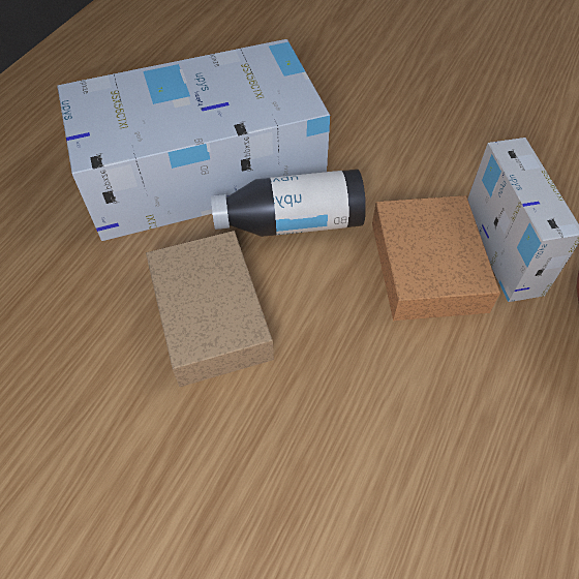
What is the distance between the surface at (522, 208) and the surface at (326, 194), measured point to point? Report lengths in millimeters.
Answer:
158
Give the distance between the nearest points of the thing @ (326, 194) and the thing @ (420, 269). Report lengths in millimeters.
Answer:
12
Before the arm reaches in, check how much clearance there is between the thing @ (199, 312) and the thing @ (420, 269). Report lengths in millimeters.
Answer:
105
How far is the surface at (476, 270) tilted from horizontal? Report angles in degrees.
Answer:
0
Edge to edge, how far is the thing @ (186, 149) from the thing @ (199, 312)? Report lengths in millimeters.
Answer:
53
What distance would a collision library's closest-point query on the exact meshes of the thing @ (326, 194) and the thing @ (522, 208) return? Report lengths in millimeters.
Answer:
102
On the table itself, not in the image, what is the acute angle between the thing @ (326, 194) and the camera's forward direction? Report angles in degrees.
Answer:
83
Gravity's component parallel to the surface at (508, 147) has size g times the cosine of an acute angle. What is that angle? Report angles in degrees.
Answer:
90
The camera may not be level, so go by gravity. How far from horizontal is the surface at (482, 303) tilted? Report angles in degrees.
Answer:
90
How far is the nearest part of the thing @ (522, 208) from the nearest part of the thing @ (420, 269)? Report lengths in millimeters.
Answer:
9
